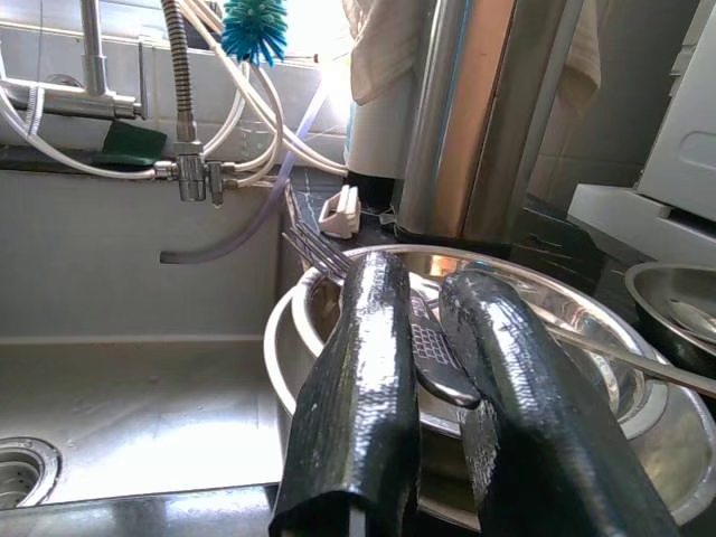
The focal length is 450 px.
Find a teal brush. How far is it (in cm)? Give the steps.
Position in the image: (254, 22)
Opposite edges: (224, 33), (284, 33)
Size in the image = 284 - 224 = 60 px
True size ≈ 5.2 cm
Distance from the camera = focal length × true size / size in the image = 450 × 5.2 / 60 = 39.0 cm
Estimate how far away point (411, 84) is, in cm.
44.4
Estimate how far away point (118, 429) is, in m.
0.478
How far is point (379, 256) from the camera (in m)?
0.091
